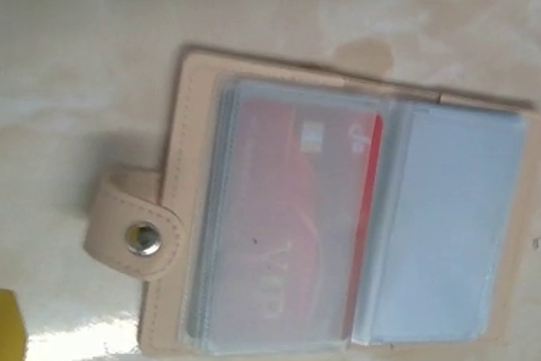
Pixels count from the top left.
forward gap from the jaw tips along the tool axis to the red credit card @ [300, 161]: 10.2 centimeters
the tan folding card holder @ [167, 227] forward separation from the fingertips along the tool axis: 6.3 centimeters
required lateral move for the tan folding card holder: Left
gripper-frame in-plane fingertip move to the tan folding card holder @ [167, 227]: 3.8 centimeters left, 2.9 centimeters down
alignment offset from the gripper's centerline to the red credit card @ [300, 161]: 0.1 centimeters right, 2.9 centimeters down
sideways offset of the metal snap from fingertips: 4.5 centimeters left
